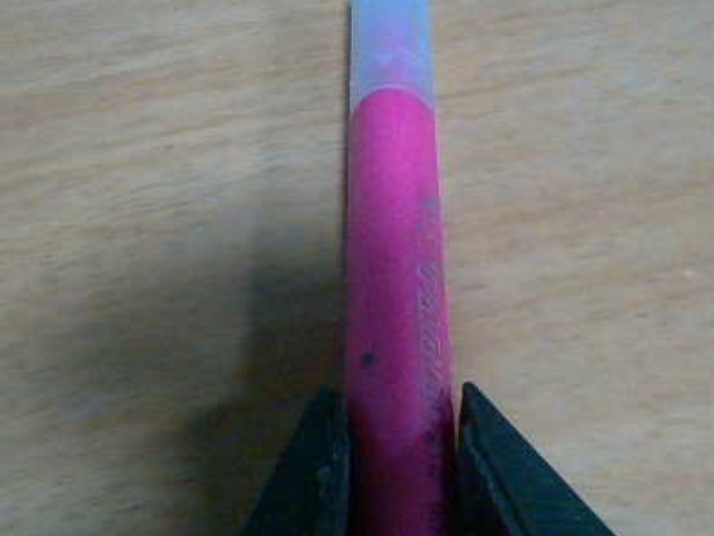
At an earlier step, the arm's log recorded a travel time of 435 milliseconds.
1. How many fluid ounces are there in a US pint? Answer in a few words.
16 fluid ounces
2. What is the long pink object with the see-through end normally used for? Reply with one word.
Writing
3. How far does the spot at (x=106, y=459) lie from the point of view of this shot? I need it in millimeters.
109 millimetres.
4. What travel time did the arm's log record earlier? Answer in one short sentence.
The log recorded a travel time of 435 milliseconds.
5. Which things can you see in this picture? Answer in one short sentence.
I can see a pink marker with a translucent end, two dark gripper fingers and a wooden surface.
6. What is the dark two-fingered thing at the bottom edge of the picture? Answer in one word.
Gripper
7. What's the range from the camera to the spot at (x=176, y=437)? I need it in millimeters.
111 millimetres.
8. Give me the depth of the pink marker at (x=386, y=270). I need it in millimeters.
102 millimetres.
